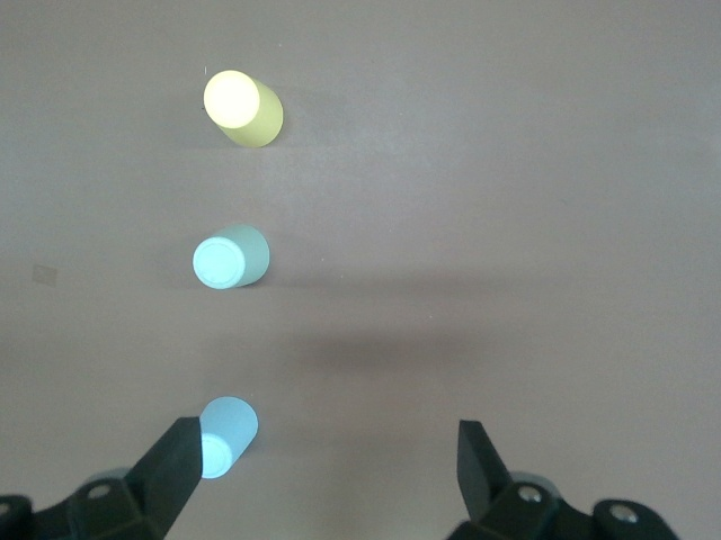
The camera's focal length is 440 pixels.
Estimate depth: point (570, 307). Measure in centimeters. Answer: 55.3 centimeters
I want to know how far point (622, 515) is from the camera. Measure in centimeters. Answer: 9.5 centimeters
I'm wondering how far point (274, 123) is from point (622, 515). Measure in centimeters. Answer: 48.2 centimeters
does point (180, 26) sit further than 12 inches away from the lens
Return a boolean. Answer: true
